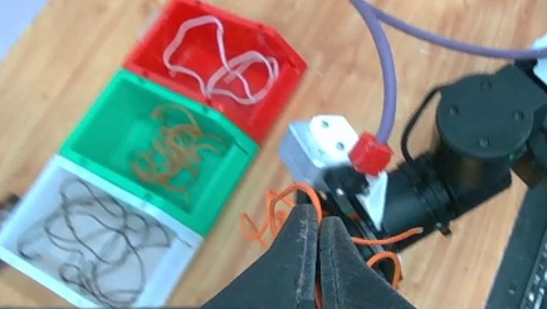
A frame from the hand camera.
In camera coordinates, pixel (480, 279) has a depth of 563 mm.
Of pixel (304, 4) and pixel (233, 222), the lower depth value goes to pixel (233, 222).
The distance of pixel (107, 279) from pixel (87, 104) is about 239 mm.
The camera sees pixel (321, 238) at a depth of 120 mm.
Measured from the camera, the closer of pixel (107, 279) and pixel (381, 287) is pixel (381, 287).
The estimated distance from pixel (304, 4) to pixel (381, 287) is 690 mm.
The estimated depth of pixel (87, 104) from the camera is 732 mm.
